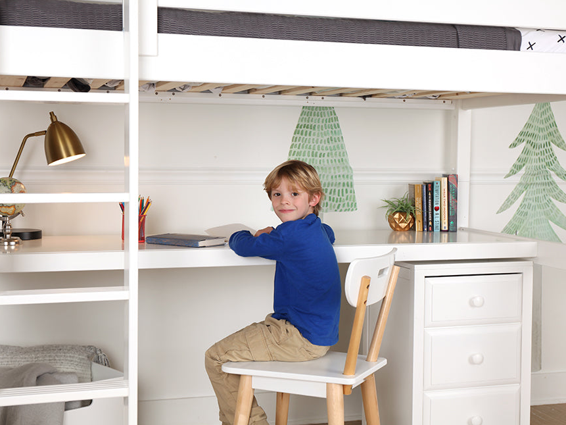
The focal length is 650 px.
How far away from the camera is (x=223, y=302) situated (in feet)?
9.11

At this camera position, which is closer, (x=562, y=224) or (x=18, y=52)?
(x=18, y=52)

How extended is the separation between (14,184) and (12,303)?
785 mm

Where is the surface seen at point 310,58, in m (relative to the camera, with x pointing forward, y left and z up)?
(1.82, -0.08, 0.43)

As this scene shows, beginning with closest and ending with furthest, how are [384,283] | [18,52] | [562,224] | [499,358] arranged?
[18,52] < [384,283] < [499,358] < [562,224]

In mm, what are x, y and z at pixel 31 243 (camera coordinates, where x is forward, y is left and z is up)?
(2271, 875, -109)

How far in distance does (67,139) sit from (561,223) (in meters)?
2.32

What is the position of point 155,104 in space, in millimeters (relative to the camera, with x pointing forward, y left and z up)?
(2642, 516, 437)

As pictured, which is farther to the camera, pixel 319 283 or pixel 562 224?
pixel 562 224

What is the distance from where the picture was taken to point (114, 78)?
1.69 metres

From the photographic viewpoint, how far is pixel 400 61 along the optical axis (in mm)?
1898

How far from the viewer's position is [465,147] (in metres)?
2.95

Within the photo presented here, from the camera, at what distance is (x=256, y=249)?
205cm

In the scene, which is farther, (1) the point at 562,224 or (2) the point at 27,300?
(1) the point at 562,224

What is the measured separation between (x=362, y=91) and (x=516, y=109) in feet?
3.11

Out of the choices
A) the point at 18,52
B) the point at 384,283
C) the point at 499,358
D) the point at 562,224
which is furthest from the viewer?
the point at 562,224

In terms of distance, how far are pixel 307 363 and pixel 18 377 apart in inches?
39.2

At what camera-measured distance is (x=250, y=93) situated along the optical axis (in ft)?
8.89

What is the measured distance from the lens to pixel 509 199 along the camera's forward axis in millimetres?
3118

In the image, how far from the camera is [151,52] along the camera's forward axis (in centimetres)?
169

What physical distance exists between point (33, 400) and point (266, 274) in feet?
4.44

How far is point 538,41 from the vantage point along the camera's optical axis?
204cm

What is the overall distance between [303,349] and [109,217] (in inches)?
40.9
